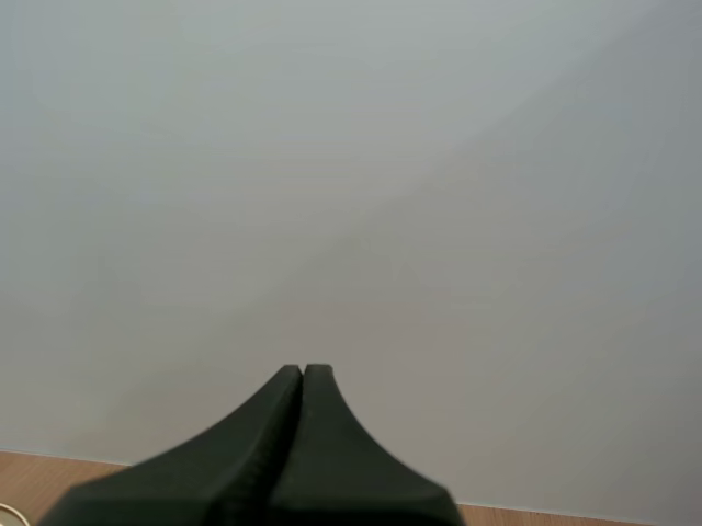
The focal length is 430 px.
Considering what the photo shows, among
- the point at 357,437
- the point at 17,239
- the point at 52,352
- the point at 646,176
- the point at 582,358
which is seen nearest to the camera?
the point at 357,437

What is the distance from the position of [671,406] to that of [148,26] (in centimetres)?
49.5

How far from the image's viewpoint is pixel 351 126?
300mm

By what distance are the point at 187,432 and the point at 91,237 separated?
0.216 m

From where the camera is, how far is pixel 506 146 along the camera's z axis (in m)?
0.291

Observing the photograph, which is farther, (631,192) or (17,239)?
(17,239)

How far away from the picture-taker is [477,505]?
40.6 centimetres

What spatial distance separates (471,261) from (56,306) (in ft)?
1.247

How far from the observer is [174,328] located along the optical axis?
1.275ft

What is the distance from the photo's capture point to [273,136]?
0.310 meters

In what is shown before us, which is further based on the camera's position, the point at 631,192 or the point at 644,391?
the point at 644,391

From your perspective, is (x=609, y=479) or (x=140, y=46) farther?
(x=609, y=479)

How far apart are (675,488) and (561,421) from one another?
123mm

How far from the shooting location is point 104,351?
41.1 cm

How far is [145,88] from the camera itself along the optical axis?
30.8 centimetres

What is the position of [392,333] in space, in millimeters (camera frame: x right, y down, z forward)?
(32, 56, 359)

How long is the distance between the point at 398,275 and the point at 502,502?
0.847 ft

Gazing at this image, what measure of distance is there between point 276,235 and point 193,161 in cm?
8.4

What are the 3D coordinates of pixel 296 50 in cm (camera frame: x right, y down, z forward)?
(-3.8, -14.6, 28.5)

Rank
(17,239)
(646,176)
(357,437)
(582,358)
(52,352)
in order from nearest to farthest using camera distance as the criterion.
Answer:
(357,437) < (646,176) < (582,358) < (17,239) < (52,352)

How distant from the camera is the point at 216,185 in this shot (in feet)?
1.084

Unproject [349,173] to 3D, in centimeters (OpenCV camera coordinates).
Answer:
(-0.3, -6.9, 31.3)

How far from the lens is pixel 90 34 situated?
297 mm
